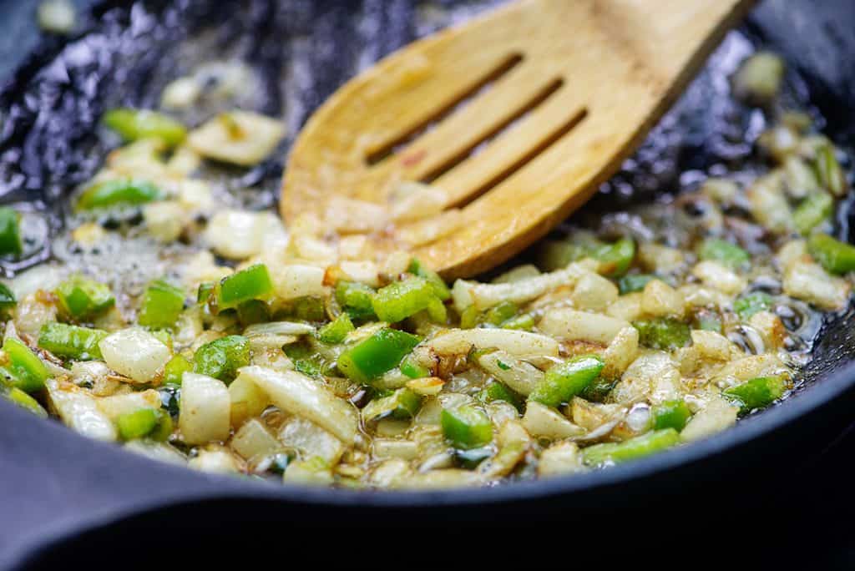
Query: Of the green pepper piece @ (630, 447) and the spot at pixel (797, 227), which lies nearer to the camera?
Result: the green pepper piece @ (630, 447)
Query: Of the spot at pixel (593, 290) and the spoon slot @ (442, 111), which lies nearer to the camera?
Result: the spot at pixel (593, 290)
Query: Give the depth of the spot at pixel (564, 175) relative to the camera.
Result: 33.0 cm
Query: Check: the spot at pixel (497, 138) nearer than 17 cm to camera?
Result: no
